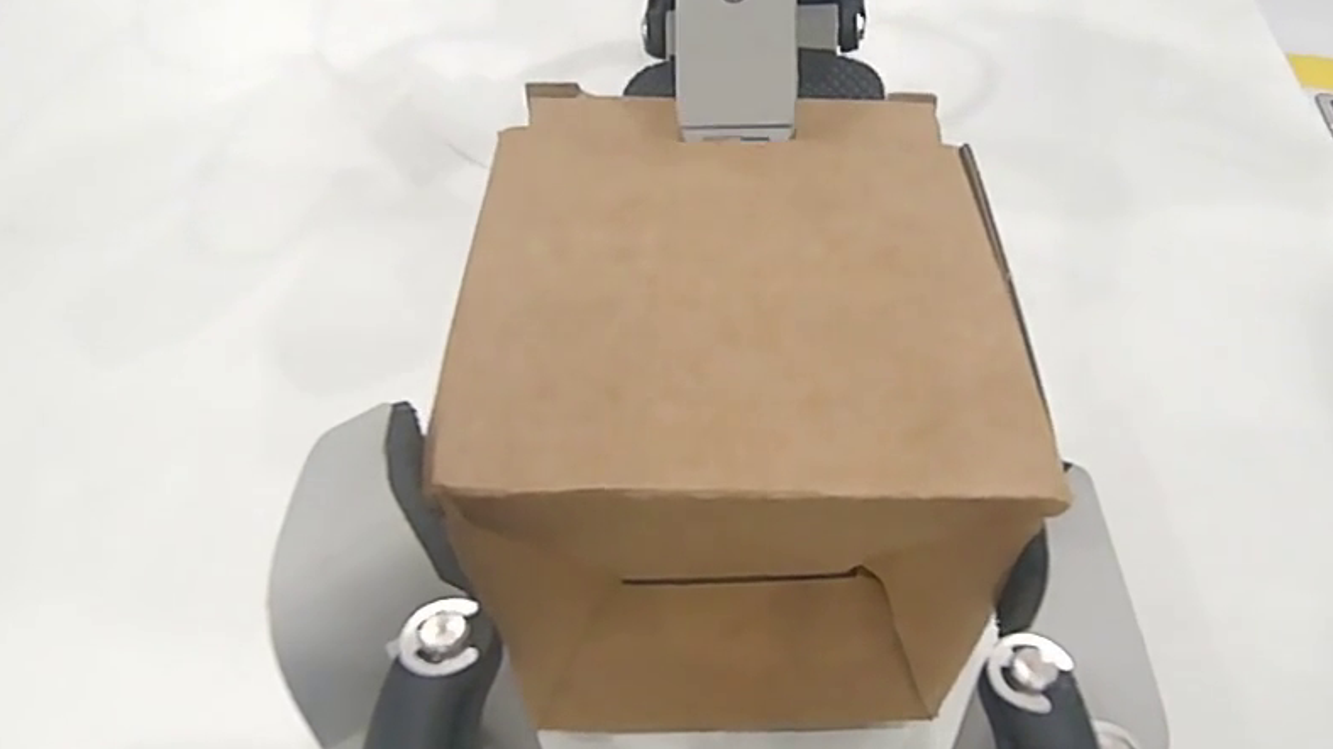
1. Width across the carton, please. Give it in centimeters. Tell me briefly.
It measures about 8.4 cm.
